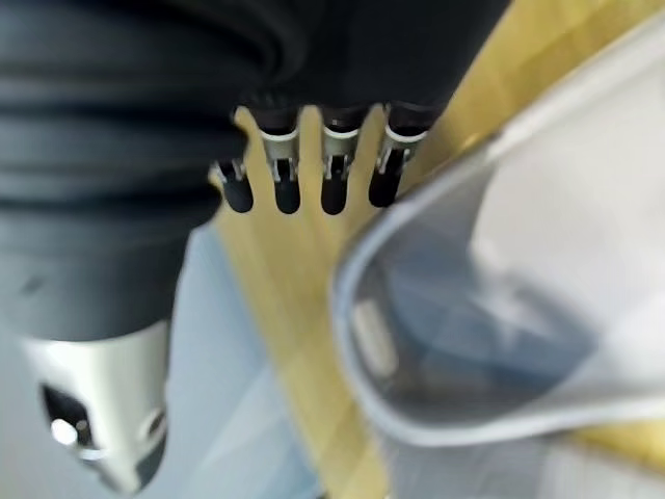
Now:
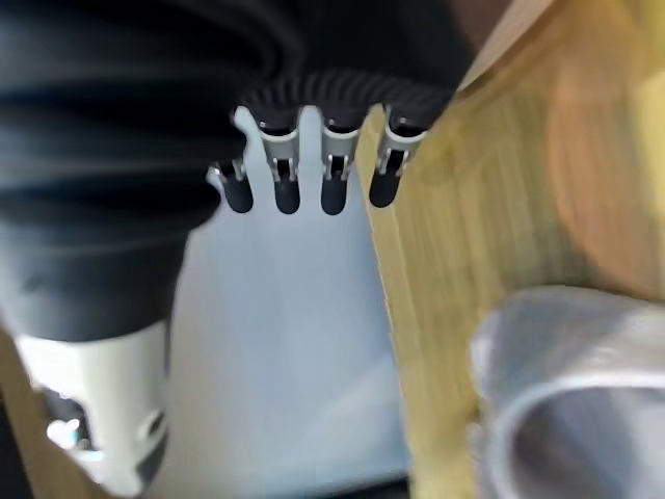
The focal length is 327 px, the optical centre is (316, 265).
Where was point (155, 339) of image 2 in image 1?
on the gripper
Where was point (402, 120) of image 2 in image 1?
on the gripper
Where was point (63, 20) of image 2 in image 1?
on the gripper
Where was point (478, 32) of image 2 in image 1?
on the gripper
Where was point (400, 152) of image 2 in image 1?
on the gripper
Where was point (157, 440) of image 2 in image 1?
on the gripper
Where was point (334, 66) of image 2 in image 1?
on the gripper
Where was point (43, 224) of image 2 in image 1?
on the gripper
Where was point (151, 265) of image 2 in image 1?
on the gripper
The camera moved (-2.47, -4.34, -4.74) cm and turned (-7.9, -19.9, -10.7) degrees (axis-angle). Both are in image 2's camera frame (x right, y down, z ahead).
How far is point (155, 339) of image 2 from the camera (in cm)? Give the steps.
In image 1: it moves with the camera, so can't triangulate
Depth by eye: about 7.0 cm
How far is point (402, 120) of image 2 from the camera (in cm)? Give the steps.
In image 1: it moves with the camera, so can't triangulate
Depth by eye: about 9.6 cm
